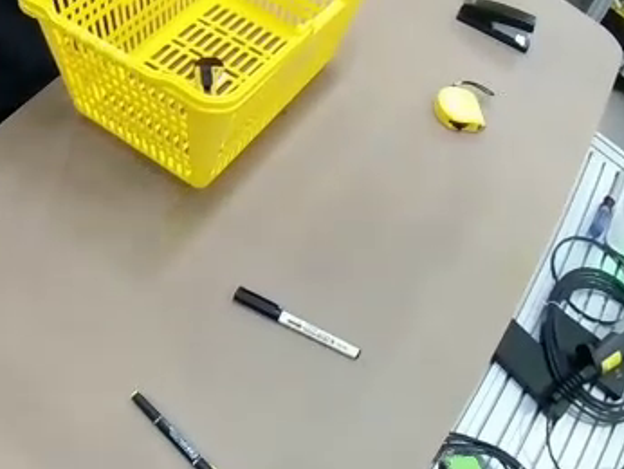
Tell me the distance from the viewpoint to the spot at (359, 376).

25 inches.

distance the spot at (213, 356) and the spot at (559, 235)

It's about 24 inches.

distance from camera to the spot at (321, 269)?

27 inches from the camera.

depth from camera for the spot at (415, 165)

It's roughly 31 inches from the lens.

How much distance separates the camera from the spot at (213, 356)?

Somewhere near 24 inches.

Work out how much farther the spot at (559, 235) lies from the camera than the spot at (381, 251) does.

That's about 10 inches.

Find the depth of the spot at (92, 303).

Close to 24 inches.

